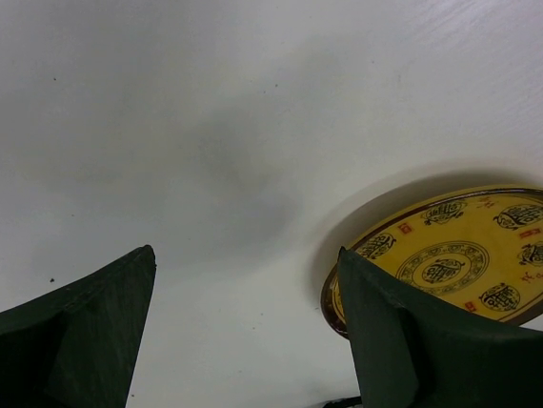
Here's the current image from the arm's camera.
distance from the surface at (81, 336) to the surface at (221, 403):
32.1 cm
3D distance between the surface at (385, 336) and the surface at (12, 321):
8.4 cm
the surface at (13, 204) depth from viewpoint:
18.1 cm
